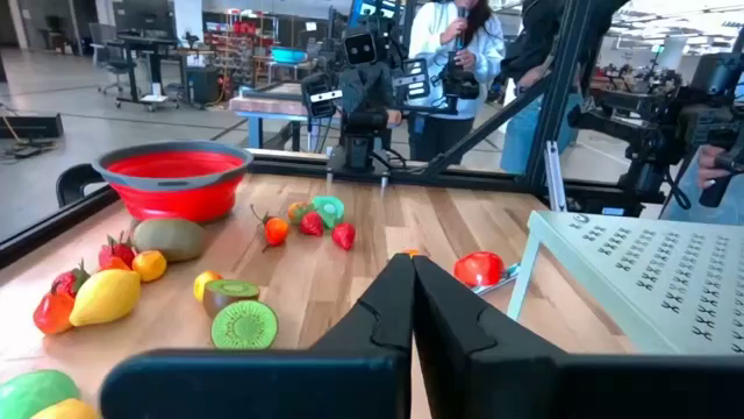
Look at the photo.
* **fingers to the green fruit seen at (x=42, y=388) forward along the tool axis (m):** 0.08
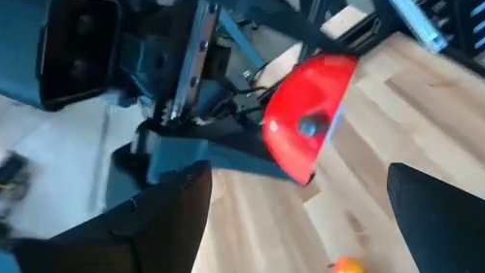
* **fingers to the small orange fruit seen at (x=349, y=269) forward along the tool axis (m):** 0.19
